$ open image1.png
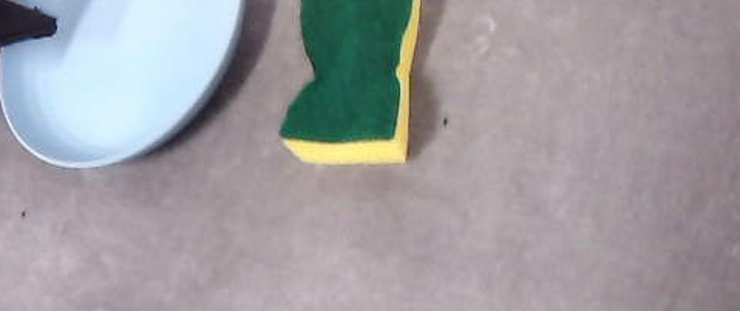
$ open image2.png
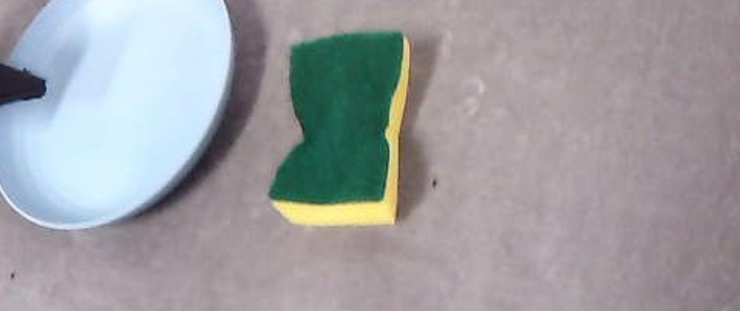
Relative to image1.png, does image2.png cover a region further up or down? up
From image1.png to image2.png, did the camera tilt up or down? up
